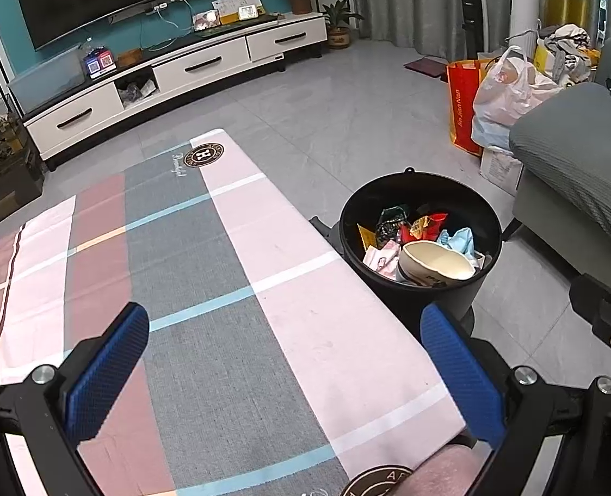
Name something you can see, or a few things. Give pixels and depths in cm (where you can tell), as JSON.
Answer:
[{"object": "black round bin", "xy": [443, 295]}, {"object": "white paper bowl", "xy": [436, 262], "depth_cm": 35.4}]

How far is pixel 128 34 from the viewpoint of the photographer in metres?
1.552

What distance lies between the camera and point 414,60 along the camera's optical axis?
1.986 metres

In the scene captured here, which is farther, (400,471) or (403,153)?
(403,153)

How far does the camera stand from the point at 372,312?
0.363 meters

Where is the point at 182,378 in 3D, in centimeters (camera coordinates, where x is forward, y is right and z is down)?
(32.9, -13.1, 14.5)

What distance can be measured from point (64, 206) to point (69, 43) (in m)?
1.667

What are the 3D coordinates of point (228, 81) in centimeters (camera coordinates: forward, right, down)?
(192.2, -49.1, -106.3)

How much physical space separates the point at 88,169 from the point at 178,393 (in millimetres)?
1694

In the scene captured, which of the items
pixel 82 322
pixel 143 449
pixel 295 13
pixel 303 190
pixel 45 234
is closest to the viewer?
pixel 143 449

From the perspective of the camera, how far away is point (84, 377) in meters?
0.067

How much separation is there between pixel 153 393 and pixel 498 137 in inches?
45.02

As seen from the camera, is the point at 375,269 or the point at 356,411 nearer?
the point at 356,411

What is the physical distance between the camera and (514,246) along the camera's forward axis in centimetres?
88.8

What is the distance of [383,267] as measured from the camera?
442 millimetres

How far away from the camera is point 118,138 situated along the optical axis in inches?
66.72

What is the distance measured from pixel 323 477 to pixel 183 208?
1.434ft

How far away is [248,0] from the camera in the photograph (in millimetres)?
1790
